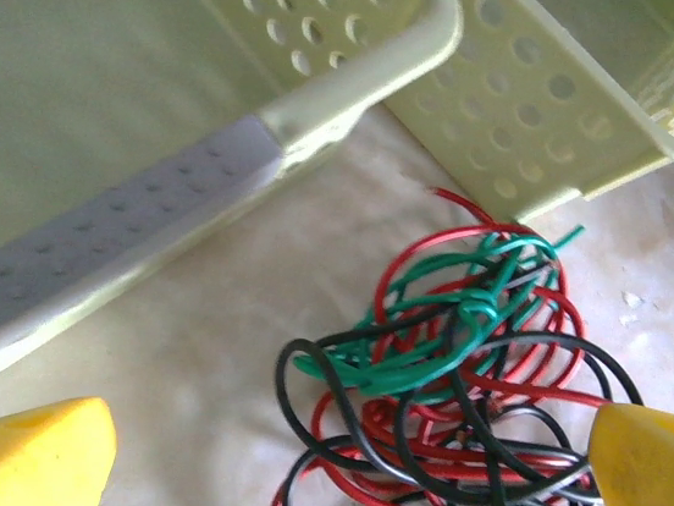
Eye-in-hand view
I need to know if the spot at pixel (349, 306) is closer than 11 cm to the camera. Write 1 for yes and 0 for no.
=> 0
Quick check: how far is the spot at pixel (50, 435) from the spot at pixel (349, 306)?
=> ~10.7 cm
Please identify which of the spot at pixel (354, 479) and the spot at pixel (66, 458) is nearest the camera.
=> The spot at pixel (66, 458) is closer to the camera.
